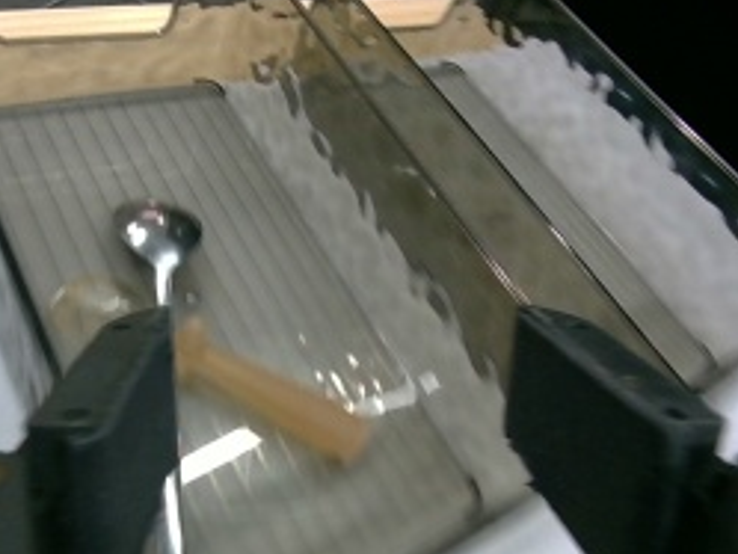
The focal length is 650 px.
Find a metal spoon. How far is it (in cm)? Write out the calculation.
Position in the image: (161, 229)
Endpoints: (141, 256), (201, 222)
Apparent size = √((201 − 141)² + (256 − 222)²) = 69 px
Actual size ≈ 2.9 cm
Depth = focal length × actual size / apparent size = 650 × 2.9 / 69 = 27.3 cm
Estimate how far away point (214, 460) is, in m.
0.232
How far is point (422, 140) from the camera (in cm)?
29.0
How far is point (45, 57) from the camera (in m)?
0.290
